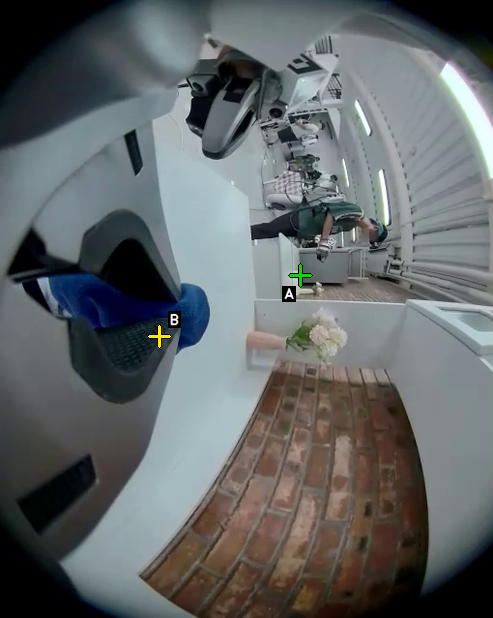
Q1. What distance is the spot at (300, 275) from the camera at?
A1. around 154.4 cm

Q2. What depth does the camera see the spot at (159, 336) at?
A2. around 8.4 cm

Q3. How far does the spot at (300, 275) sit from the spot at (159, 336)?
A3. around 164.2 cm

